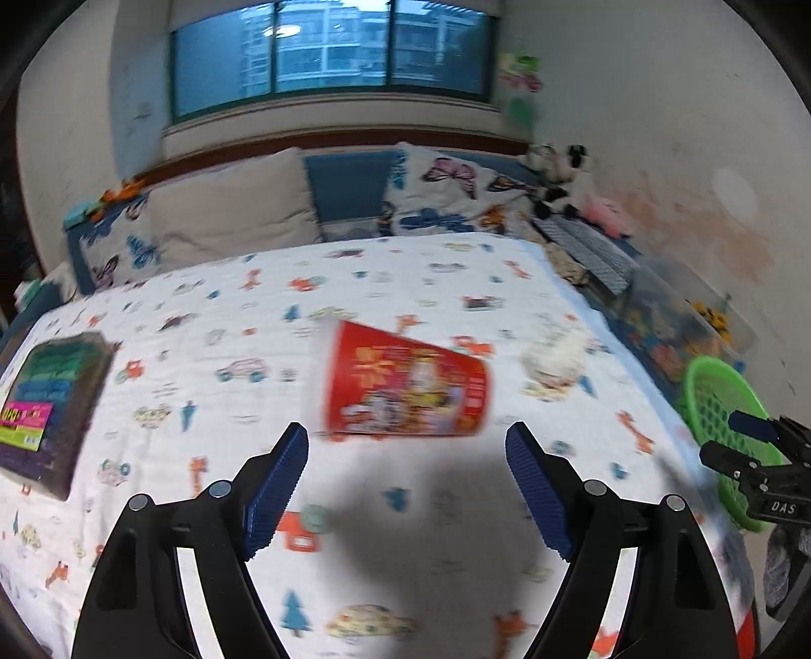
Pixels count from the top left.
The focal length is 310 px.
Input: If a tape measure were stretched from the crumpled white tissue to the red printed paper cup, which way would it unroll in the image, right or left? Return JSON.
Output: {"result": "left"}
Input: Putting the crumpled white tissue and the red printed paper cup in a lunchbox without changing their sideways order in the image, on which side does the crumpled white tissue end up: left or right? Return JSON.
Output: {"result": "right"}
